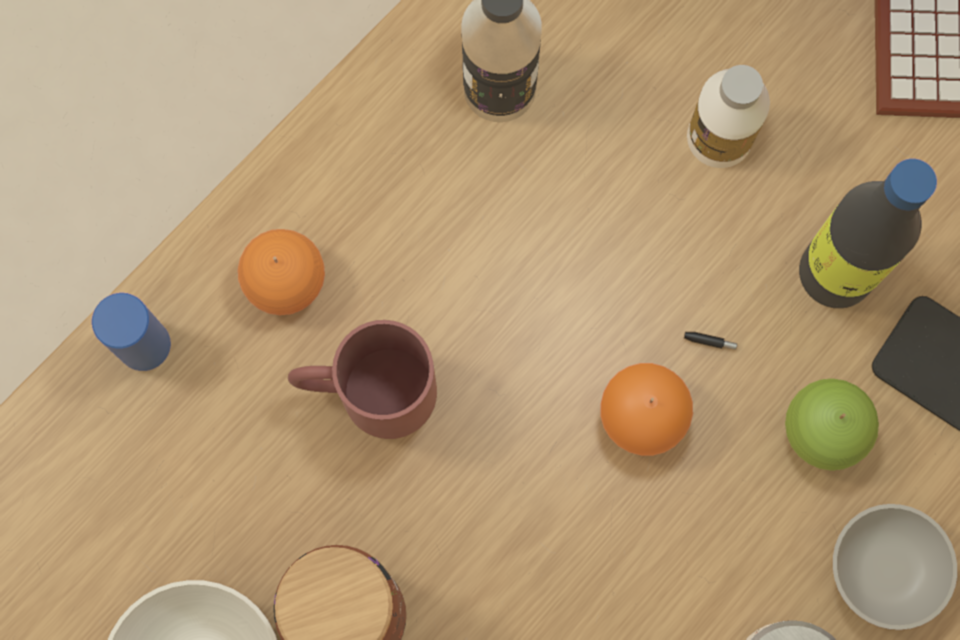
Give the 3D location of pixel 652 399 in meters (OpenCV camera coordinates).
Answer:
(0.125, 0.058, 1.167)

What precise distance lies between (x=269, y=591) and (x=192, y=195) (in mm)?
912

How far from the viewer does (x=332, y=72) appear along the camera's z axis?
1.30 meters

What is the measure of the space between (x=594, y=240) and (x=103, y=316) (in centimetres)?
38.3

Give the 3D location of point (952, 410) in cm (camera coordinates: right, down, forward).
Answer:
(36.2, 6.9, 123.2)

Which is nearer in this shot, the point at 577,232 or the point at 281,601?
the point at 281,601

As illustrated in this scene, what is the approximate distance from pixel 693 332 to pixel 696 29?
25.5cm

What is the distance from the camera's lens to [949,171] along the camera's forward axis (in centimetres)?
128.4

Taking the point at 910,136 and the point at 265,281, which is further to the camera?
the point at 910,136

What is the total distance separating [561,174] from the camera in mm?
1284

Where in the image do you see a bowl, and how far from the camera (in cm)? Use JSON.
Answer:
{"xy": [895, 566], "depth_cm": 121.0}

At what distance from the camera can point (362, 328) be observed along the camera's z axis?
1.16 meters

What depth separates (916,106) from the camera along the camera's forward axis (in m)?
1.28

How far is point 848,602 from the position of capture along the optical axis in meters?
1.18

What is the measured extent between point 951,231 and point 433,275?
411 mm

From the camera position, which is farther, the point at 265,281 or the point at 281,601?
the point at 265,281

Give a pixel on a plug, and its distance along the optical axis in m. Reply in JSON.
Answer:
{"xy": [709, 340], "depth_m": 1.244}

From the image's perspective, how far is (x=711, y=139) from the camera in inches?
48.52

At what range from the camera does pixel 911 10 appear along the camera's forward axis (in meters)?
1.30
